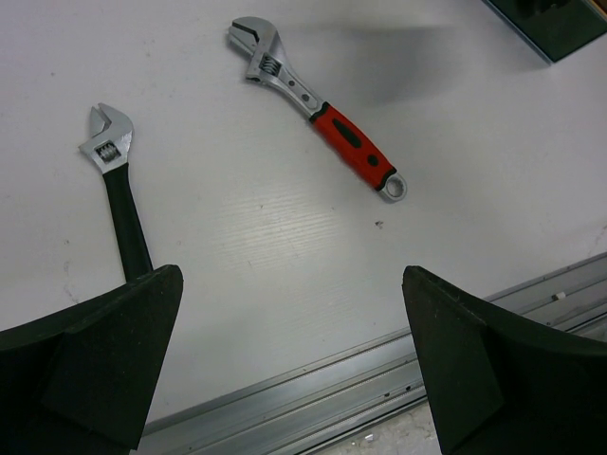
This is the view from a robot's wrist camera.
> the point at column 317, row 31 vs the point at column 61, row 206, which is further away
The point at column 317, row 31
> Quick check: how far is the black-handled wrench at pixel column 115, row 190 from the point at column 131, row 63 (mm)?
Roughly 124 millimeters
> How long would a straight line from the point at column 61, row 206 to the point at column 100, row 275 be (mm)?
Roughly 68 millimeters
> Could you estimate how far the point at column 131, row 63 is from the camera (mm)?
Roughly 346 millimeters
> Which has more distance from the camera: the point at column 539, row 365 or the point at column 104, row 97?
The point at column 104, row 97
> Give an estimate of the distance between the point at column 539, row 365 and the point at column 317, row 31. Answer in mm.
Roughly 424 millimeters
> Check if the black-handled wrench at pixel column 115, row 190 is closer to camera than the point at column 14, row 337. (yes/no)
No
